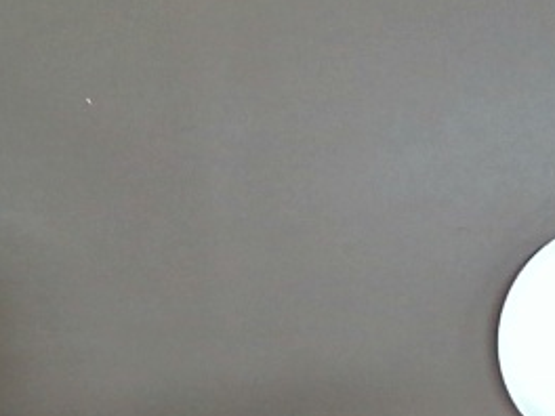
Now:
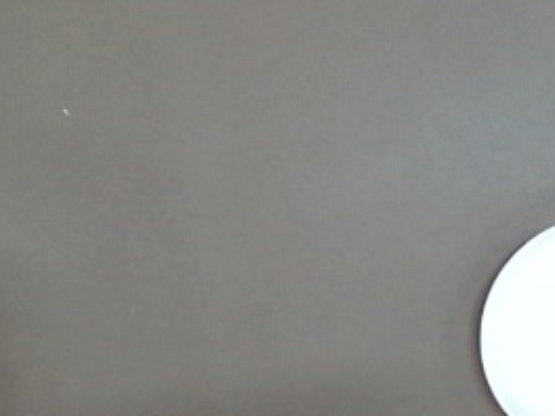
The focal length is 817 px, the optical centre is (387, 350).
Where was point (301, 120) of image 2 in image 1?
[324, 116]
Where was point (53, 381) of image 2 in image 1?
[68, 370]
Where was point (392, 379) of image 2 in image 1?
[407, 376]
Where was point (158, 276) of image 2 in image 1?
[177, 267]
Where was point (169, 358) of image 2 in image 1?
[185, 350]
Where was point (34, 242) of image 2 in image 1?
[53, 231]
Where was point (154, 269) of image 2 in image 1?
[173, 261]
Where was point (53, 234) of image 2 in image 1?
[72, 223]
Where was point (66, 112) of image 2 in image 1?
[88, 101]
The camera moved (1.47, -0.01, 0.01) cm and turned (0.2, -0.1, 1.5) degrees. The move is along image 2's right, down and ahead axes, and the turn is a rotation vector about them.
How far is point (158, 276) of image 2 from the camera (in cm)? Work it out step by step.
Match in image 1: (177, 267)
Lens distortion: small
Corrected for the turn = (177, 267) rotated by (-0.2, 0.1, -1.5) degrees = (177, 275)
Disparity in x = 177 - 158 = 19 px
Pixels from centre = 177 - 387 = -210 px
Depth = (focal length × move right - pixels from centre × move ahead) / disparity = (817 × 1.47 - (-210) × 0.01) / 19 = (1200.99 - (-2.1)) / 19 = 1203.09 / 19 = 63.3 cm
